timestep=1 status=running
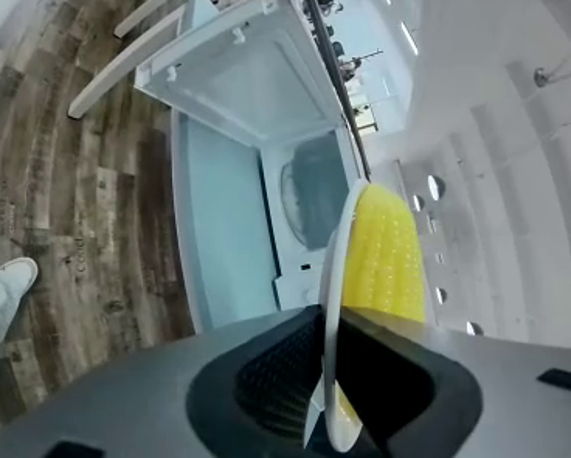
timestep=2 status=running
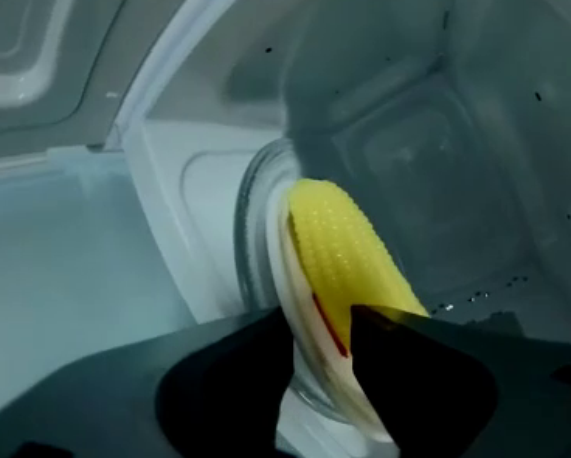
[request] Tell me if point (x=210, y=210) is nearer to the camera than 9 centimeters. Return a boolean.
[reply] false
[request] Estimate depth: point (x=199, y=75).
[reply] The depth of point (x=199, y=75) is 9.6 centimeters.
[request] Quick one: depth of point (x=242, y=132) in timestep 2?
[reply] The distance from the camera to point (x=242, y=132) in timestep 2 is 15.5 centimeters.
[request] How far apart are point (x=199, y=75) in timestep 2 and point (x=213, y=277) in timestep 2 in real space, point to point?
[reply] The segment joining point (x=199, y=75) in timestep 2 and point (x=213, y=277) in timestep 2 has a length of 9.5 centimeters.
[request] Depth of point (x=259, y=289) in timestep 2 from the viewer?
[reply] Point (x=259, y=289) in timestep 2 lies at roughly 12.6 centimeters from the camera.
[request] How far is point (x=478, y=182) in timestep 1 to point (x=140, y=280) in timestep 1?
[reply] The distance from point (x=478, y=182) in timestep 1 to point (x=140, y=280) in timestep 1 is 617.2 centimeters.
